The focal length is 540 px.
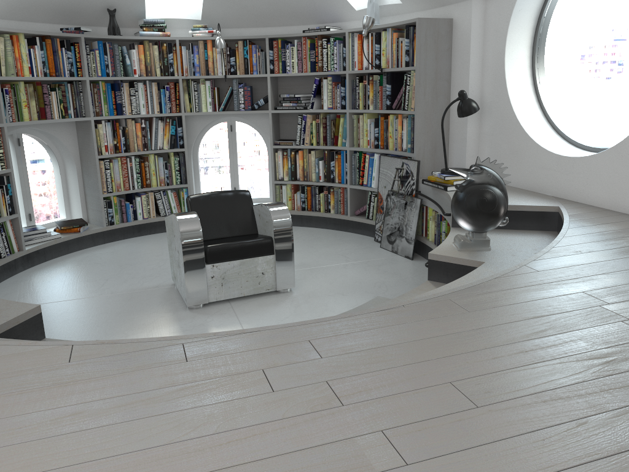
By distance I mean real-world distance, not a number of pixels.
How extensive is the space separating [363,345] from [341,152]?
13.4 feet

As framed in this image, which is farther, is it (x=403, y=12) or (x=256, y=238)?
(x=403, y=12)

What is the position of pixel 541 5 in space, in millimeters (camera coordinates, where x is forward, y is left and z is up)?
(4209, -1755, 1657)

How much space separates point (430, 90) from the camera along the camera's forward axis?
4755mm

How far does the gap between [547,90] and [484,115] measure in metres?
16.4

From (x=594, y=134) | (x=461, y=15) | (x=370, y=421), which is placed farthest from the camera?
(x=594, y=134)

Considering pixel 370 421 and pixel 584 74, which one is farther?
pixel 584 74

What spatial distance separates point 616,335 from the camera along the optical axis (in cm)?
177

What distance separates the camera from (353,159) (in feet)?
18.4

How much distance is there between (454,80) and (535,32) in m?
0.74

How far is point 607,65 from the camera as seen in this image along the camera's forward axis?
28938 millimetres

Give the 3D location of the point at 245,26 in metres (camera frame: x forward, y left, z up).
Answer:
(6.01, 0.76, 2.13)

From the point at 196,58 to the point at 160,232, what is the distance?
75.1 inches

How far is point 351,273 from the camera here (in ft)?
14.8

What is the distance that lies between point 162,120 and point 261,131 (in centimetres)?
115

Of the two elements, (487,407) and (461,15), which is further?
(461,15)

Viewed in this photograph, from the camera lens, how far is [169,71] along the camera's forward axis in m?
5.71

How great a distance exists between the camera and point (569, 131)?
62.1 feet

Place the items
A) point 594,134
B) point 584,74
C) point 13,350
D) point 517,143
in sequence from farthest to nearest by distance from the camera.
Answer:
1. point 584,74
2. point 594,134
3. point 517,143
4. point 13,350

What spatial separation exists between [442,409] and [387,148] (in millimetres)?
4112

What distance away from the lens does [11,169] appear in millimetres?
4639

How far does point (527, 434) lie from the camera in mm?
1278

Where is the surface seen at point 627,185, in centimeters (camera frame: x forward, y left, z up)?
(335, -193, 21)
